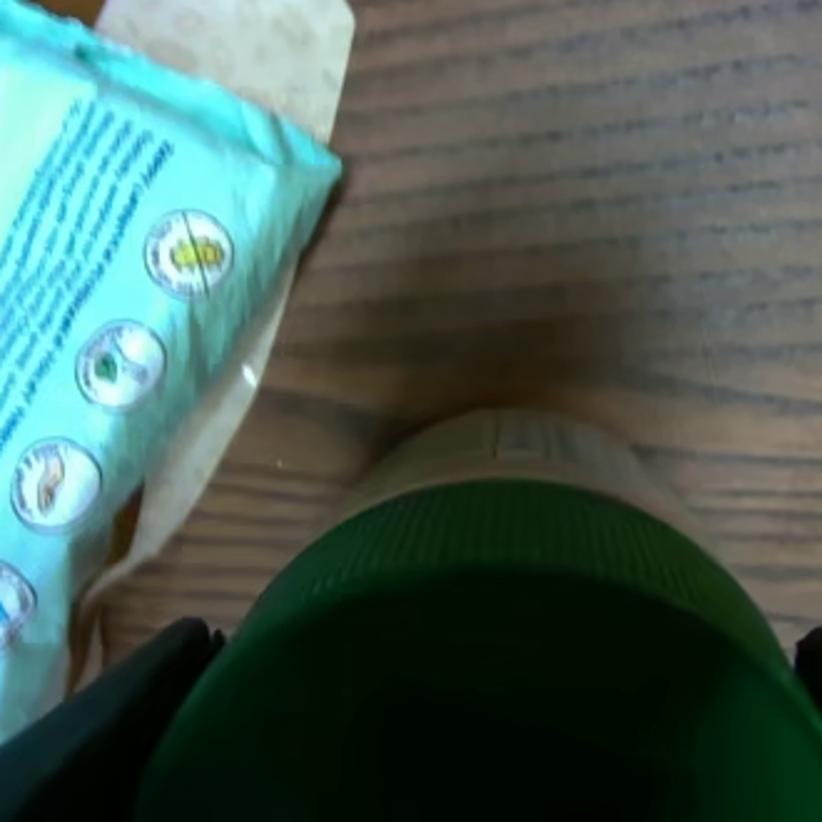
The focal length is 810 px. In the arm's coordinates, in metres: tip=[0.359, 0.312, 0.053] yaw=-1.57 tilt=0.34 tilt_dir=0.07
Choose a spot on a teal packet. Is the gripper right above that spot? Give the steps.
Teal packet: at (38, 215)
Spot straight below the gripper: (542, 527)
Error right in the image ≈ -0.074 m
Error up in the image ≈ 0.055 m
Image right, in the arm's axes = (cos(yaw), sin(yaw)) = (cos(-1.57), sin(-1.57)) = (0.001, -1.000)
Image up, in the arm's axes = (-sin(yaw), cos(yaw)) = (1.000, 0.001)
Move = error right * image right + error up * image up = -0.074 * (0.001, -1.000) + 0.055 * (1.000, 0.001) = (0.055, 0.074) m
Target = tip + move = (0.359, 0.312) + (0.055, 0.074) = (0.414, 0.386) m
Distance to move = sqrt(0.055^2 + 0.074^2) = 0.092 m
Lined up (within 0.02 m)? 0.092 >= 0.02, so no
